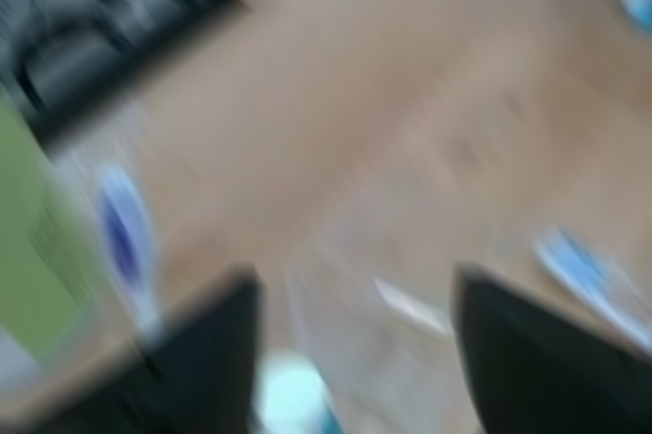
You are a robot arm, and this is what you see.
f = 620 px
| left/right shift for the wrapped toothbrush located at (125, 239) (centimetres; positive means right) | -5.5 |
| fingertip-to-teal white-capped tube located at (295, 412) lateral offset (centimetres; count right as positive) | -1.1 |
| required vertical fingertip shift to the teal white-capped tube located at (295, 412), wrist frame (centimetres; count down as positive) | +7.1 |
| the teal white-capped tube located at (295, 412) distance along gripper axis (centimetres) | 5.4 |
